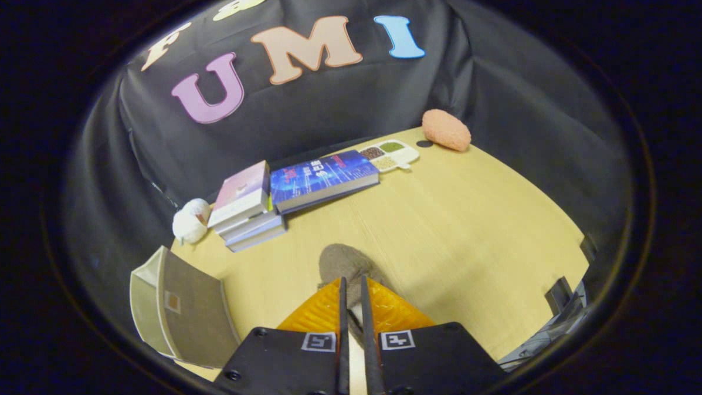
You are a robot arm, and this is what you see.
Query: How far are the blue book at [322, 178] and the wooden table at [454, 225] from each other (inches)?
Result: 13.1 in
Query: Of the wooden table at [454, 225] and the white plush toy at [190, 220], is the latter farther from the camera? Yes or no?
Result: yes
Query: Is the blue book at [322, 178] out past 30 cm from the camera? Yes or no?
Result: yes
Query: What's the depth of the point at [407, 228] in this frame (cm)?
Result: 36.8 cm
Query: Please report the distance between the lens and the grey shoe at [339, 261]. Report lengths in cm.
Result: 26.6 cm
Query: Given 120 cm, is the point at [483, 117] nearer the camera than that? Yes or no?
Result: yes
